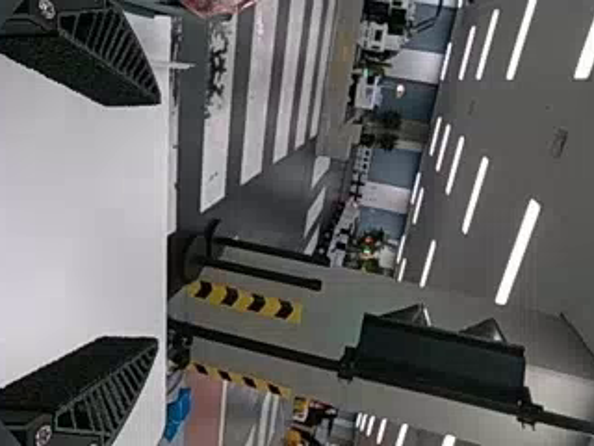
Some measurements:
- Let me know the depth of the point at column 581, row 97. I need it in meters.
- 3.420 meters
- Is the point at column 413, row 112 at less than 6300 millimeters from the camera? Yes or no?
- No
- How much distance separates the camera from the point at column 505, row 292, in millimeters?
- 4213 millimeters
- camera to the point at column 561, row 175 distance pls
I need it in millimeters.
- 3486 millimeters
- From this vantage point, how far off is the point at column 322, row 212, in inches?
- 370.8 inches
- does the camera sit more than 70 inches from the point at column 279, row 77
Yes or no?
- Yes
